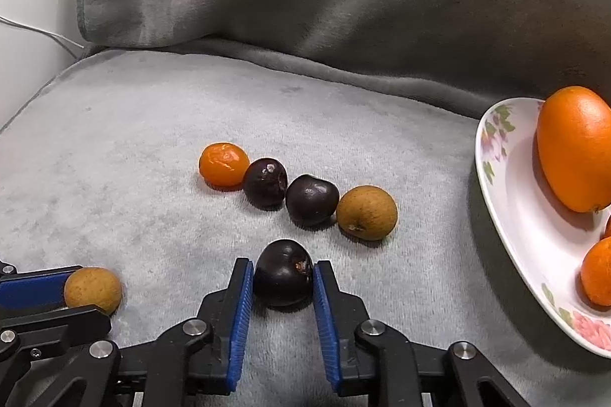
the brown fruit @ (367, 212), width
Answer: 27 mm
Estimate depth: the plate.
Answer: 127 mm
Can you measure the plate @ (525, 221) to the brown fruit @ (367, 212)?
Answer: 96 mm
